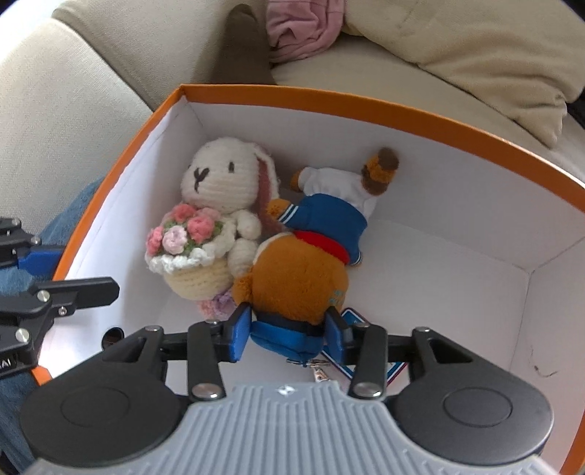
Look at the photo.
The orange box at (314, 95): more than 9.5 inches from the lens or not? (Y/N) N
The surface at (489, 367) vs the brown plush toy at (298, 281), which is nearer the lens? The surface at (489, 367) is closer.
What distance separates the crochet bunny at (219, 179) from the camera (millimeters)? I'd say 162 millimeters.
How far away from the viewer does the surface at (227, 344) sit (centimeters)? Estimated at 9.3 centimeters.
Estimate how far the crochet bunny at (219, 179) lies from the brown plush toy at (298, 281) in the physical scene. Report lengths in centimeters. 7.8 centimeters
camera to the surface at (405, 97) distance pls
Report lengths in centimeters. Roughly 24.9 centimeters from the viewpoint.
